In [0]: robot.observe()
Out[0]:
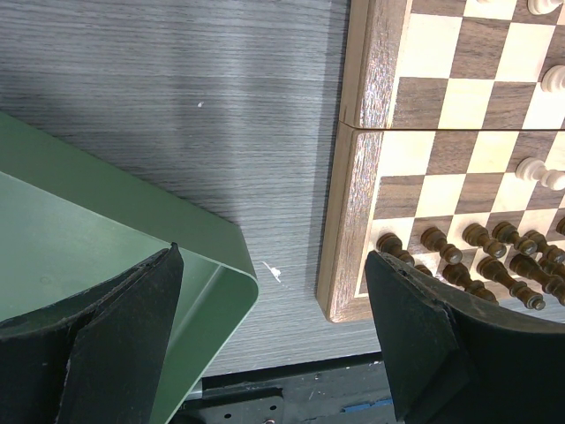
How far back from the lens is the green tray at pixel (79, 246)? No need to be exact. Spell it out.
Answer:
Twenty-one centimetres.
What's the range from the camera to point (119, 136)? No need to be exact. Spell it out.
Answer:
Nineteen centimetres.
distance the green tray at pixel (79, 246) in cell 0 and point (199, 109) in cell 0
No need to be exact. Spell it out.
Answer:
Eleven centimetres.
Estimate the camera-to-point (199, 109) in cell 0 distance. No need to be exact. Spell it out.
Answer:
Nineteen centimetres.
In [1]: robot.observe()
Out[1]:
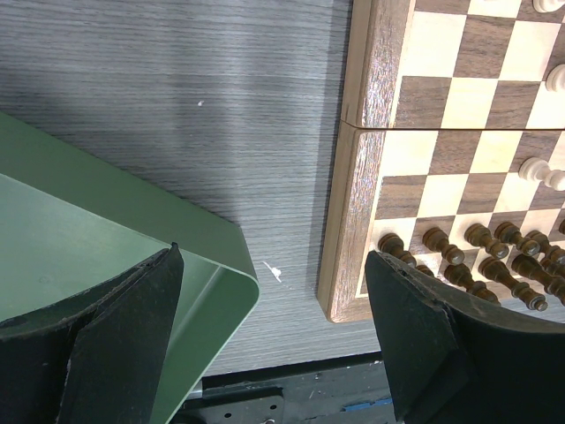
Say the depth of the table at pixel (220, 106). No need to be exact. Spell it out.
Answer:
Nineteen centimetres.
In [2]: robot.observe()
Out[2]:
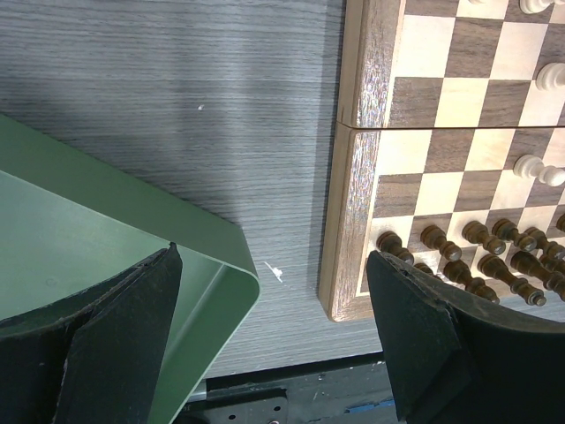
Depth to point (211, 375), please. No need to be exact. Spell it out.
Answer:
Twenty-nine centimetres.
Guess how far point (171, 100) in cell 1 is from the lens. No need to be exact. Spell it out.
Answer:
Eighteen centimetres.
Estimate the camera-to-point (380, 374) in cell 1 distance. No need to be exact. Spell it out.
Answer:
Thirty-three centimetres.
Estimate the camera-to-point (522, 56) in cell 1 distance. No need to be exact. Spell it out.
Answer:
Nineteen centimetres.
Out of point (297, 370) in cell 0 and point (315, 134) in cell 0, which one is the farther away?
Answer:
Point (297, 370) in cell 0.
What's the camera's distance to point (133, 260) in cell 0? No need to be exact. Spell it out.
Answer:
Twenty-two centimetres.
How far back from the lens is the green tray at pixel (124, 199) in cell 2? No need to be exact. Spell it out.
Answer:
Seventeen centimetres.
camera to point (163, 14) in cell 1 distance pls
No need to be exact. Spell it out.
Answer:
Seventeen centimetres.
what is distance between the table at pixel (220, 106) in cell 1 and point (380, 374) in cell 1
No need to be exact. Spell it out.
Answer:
Twenty-nine centimetres.
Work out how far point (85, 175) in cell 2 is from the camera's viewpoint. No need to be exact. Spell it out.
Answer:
Seventeen centimetres.
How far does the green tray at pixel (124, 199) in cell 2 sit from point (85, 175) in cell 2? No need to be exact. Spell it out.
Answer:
Two centimetres.
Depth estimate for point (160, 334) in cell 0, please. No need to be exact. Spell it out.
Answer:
Twelve centimetres.
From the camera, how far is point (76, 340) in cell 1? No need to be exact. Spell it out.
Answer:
Seven centimetres.
